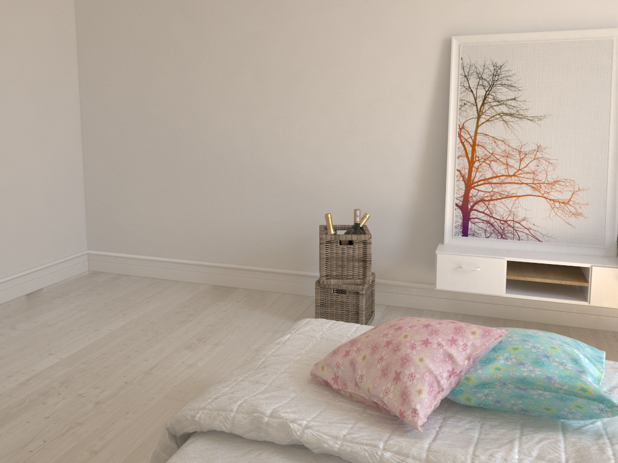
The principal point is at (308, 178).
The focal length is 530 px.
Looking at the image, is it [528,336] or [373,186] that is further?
[373,186]

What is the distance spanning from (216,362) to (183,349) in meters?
0.24

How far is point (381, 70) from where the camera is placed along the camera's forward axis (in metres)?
3.16

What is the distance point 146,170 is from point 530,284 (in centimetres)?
260

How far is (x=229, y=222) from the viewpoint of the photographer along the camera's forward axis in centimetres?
361

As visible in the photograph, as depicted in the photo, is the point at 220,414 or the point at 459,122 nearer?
the point at 220,414

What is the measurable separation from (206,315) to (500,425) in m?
2.23

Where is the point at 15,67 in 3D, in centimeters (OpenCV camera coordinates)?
(-186, -70, 338)

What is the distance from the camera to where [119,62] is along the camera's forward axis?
148 inches

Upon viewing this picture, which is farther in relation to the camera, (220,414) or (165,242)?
(165,242)

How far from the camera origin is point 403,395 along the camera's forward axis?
1117mm

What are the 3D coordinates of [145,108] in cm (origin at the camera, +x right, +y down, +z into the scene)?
(-115, -48, 373)

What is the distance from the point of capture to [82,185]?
3973 mm

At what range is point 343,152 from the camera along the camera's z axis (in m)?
3.29

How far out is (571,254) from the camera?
109 inches

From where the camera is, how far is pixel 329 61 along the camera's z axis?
325 cm

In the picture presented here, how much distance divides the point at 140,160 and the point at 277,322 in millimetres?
1586

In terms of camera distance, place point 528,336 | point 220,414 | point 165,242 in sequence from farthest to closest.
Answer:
point 165,242 → point 528,336 → point 220,414

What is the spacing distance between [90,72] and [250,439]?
11.0ft

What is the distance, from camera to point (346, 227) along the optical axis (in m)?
3.07

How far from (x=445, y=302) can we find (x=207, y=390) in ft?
7.09

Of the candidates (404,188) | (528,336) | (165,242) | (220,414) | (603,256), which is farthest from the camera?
(165,242)

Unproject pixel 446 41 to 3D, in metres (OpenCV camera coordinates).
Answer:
(0.78, -0.77, 3.02)
